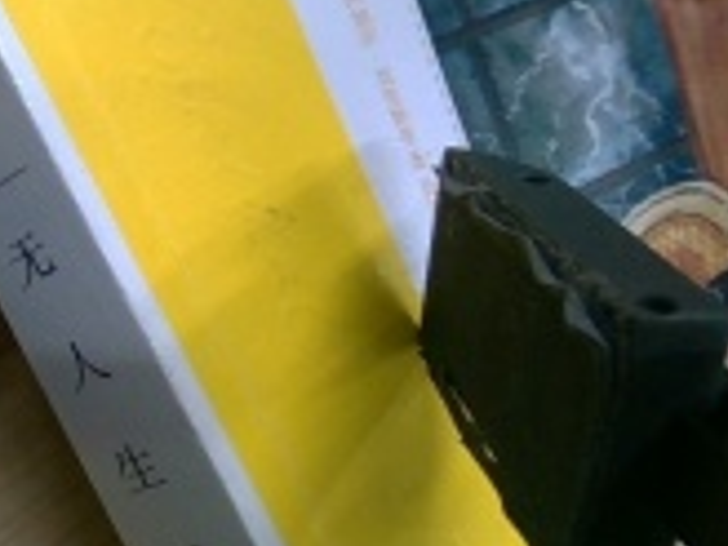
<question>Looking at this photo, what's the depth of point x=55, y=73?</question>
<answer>3.1in</answer>
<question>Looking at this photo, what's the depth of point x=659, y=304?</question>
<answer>3.0in</answer>
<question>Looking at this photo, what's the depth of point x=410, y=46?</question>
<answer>4.7in</answer>
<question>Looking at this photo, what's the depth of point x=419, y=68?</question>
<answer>4.7in</answer>
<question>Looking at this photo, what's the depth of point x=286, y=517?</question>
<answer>3.8in</answer>
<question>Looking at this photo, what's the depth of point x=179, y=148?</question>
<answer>3.4in</answer>
